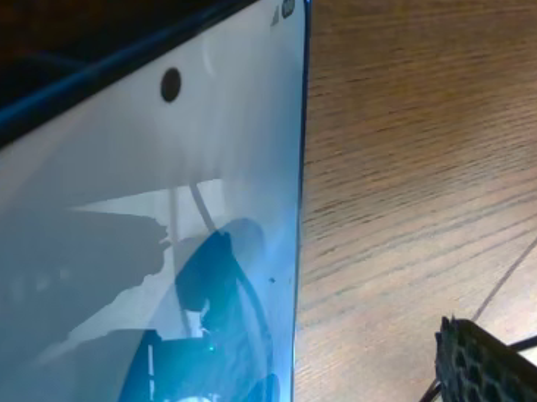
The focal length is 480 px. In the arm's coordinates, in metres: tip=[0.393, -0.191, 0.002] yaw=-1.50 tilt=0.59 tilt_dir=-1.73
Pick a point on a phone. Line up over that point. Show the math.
Phone: at (65, 209)
Going straight down, the gripper lands at: (268, 312)
Gap right in the picture ≈ -0.032 m
Gap up in the picture ≈ 0.043 m
Picture right, in the arm's axes = (cos(yaw), sin(yaw)) = (cos(-1.50), sin(-1.50)) = (0.071, -0.997)
Picture up, in the arm's axes = (-sin(yaw), cos(yaw)) = (0.997, 0.071)
Move = gap right × picture right + gap up × picture up = -0.032 × (0.071, -0.997) + 0.043 × (0.997, 0.071) = (0.041, 0.035) m
Goal = tip + move = (0.393, -0.191) + (0.041, 0.035) = (0.434, -0.156) m
Length of the move = √(0.041² + 0.035²) = 0.054 m
Lined up before the move (within 0.02 m)? 0.054 ≥ 0.02, so no
